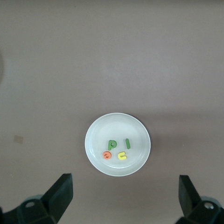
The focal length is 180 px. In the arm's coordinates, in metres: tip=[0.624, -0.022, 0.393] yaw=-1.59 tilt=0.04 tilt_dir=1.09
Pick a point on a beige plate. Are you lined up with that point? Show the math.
Beige plate: at (101, 135)
Spot straight below the gripper: (138, 120)
Gap right in the image ≈ -0.119 m
Gap up in the image ≈ -0.049 m
Image right, in the arm's axes = (cos(yaw), sin(yaw)) = (cos(-1.59), sin(-1.59)) = (-0.019, -1.000)
Image up, in the arm's axes = (-sin(yaw), cos(yaw)) = (1.000, -0.019)
Move = gap right · image right + gap up · image up = -0.119 · (-0.019, -1.000) + (-0.049) · (1.000, -0.019) = (-0.047, 0.120) m
Target = tip + move = (0.624, -0.022) + (-0.047, 0.120) = (0.577, 0.098) m
Distance to move = √((-0.047)² + 0.120²) = 0.129 m
Lined up (within 0.02 m)? 0.129 ≥ 0.02, so no
